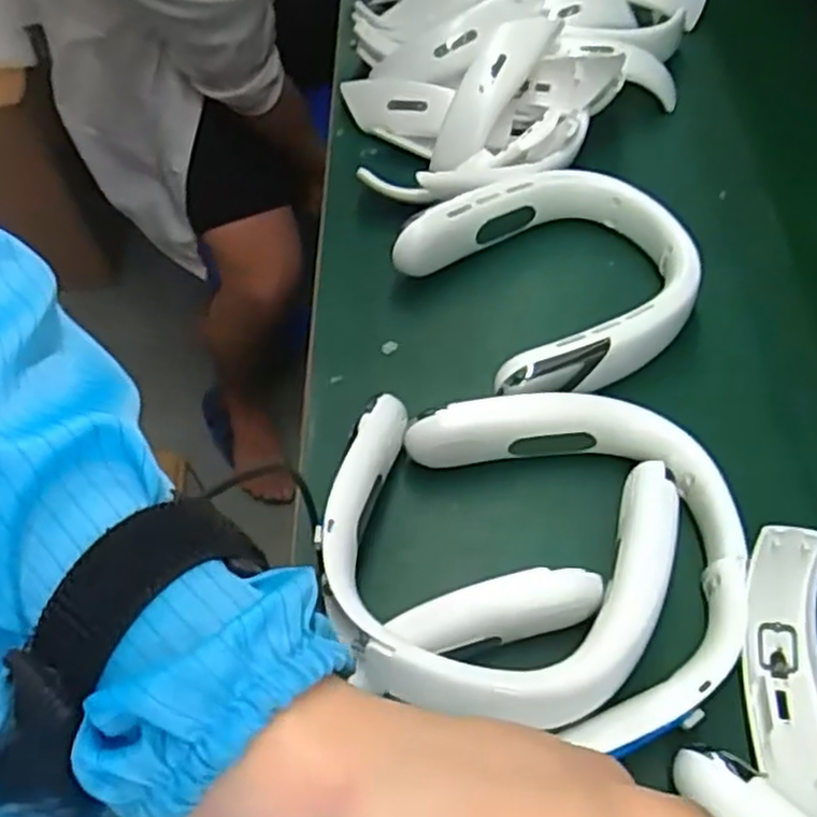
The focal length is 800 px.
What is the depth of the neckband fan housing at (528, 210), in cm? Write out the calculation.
Endpoints: (393, 266), (702, 266)
Physical size ≈ 23.9 cm
Size in the image = 702 − 393 = 309 px
Distance = focal length × physical size / size in the image = 800 × 23.9 / 309 = 61.9 cm
